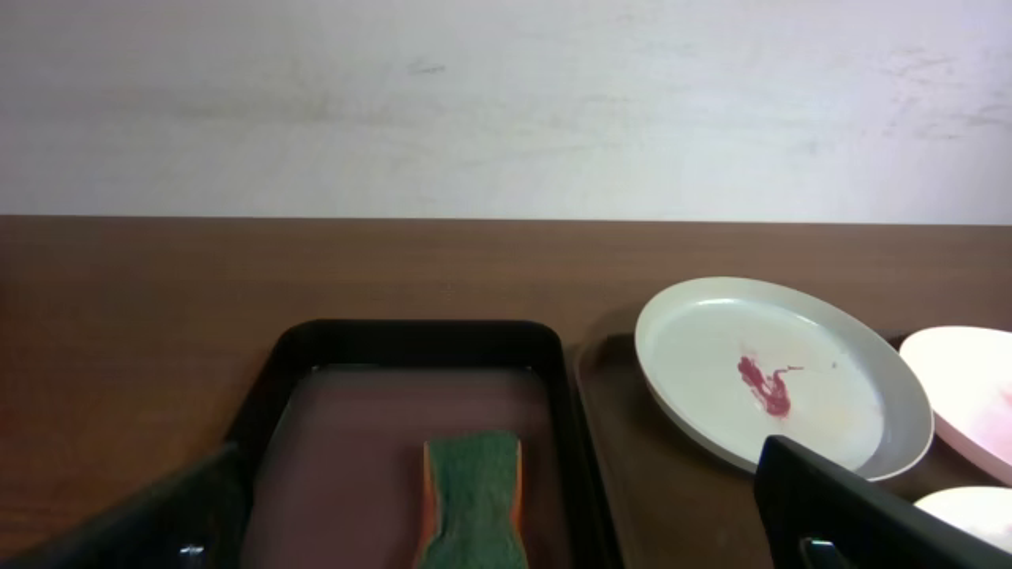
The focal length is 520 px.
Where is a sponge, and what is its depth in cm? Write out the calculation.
Position in the image: (472, 463)
Endpoints: (424, 500), (519, 500)
Size in the image = 519 - 424 = 95 px
Actual size ≈ 4.6 cm
Distance from the camera = focal length * actual size / size in the image = 520 * 4.6 / 95 = 25.2 cm
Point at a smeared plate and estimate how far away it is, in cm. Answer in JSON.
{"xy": [971, 508], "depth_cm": 27.0}
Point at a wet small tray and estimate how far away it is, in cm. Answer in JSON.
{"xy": [687, 523], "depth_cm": 27.3}
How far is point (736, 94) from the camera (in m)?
0.57
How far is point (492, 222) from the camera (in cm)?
61.8
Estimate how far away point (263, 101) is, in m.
0.55
